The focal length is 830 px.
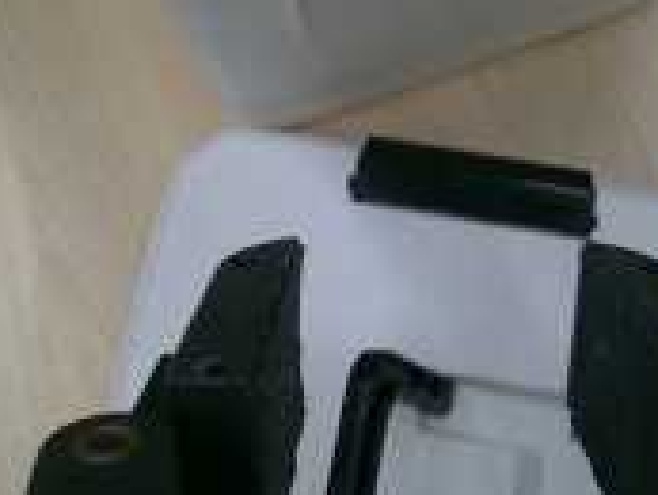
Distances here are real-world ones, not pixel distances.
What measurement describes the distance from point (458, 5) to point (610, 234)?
8.3cm

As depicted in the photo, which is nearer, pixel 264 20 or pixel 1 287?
pixel 264 20

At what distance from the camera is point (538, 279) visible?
229mm

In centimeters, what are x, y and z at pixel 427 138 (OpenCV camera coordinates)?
(3.3, -3.6, 27.0)

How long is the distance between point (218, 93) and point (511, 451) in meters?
0.122

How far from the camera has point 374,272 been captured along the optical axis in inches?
9.08

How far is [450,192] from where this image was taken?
232 millimetres

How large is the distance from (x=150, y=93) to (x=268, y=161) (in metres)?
0.063

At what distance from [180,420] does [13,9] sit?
0.254m

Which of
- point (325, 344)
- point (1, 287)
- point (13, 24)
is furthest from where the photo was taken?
point (13, 24)

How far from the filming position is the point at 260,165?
0.240 metres

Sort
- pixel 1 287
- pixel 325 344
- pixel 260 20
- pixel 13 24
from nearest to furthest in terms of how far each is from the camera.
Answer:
1. pixel 260 20
2. pixel 325 344
3. pixel 1 287
4. pixel 13 24

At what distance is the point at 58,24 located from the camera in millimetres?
287

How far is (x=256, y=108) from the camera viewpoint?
229 mm

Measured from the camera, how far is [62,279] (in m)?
0.263

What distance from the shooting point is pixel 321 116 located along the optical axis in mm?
261

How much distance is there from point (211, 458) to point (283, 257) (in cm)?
3.6

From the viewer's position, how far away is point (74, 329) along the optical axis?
0.850 feet

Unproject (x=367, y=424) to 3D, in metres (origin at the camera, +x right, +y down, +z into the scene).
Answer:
(0.008, 0.038, 0.180)

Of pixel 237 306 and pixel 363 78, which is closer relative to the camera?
pixel 237 306

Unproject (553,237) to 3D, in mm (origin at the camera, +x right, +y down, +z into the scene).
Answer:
(64, -3, 232)

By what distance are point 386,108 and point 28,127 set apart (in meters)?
0.119

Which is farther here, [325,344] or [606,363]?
[325,344]
